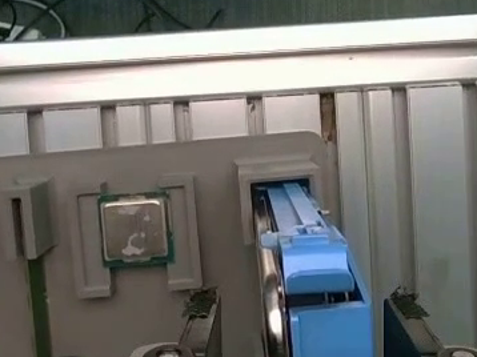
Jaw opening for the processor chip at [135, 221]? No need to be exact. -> 0.03 m
